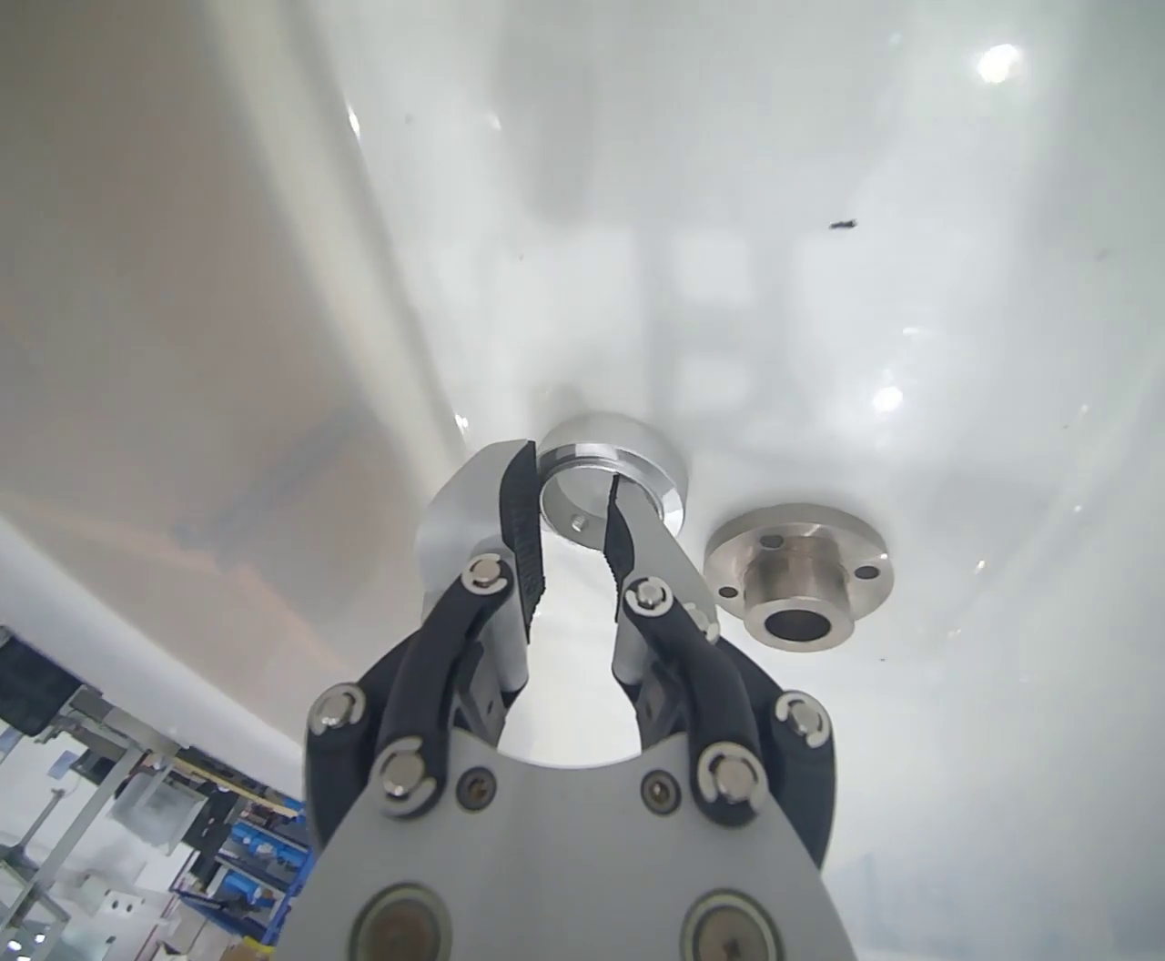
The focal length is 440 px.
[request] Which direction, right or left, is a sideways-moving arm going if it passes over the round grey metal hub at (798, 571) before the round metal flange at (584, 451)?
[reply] Left
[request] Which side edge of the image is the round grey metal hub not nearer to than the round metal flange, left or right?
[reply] Left
